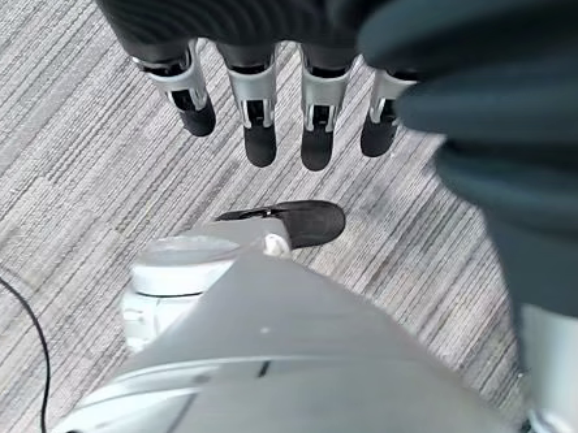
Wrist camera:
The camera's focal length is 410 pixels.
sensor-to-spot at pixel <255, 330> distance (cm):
13.8
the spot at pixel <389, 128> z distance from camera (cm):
17.0
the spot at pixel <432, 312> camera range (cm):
49.2
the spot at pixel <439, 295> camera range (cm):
49.4
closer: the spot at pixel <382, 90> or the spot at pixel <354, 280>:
spot at pixel <382, 90>
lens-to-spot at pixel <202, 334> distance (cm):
14.2
